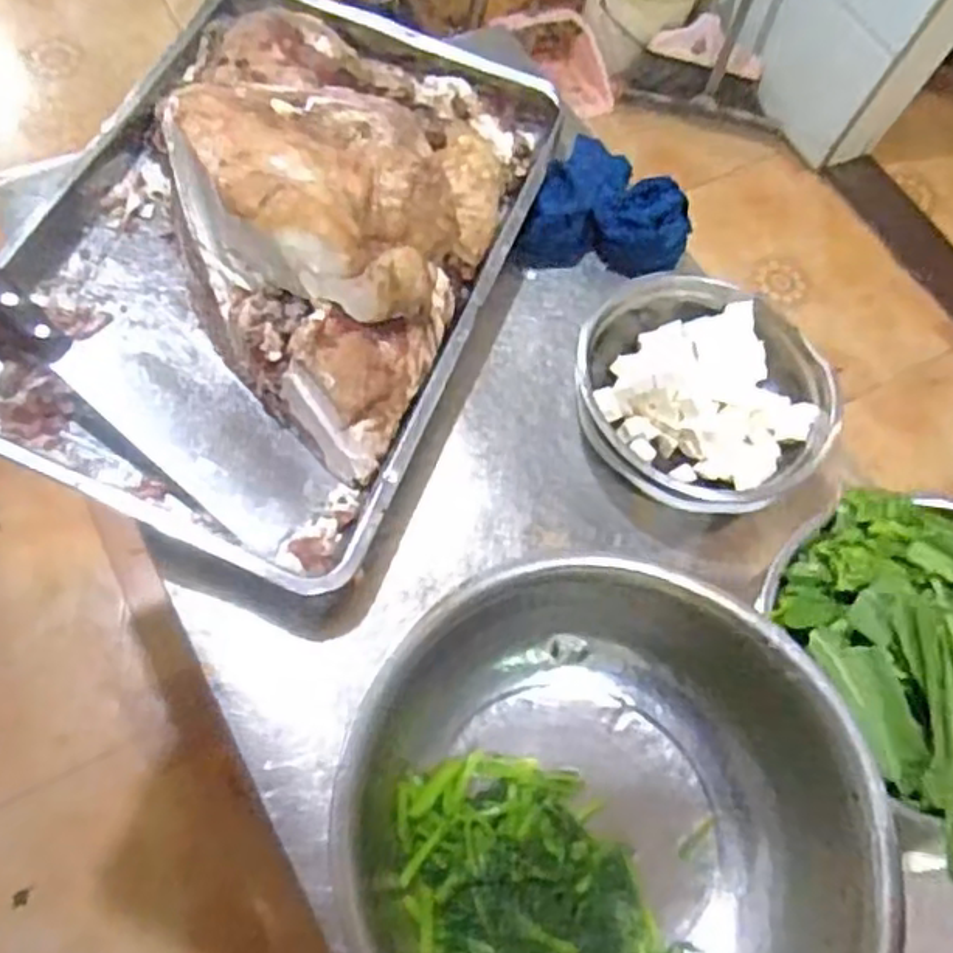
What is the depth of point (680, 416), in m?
0.726
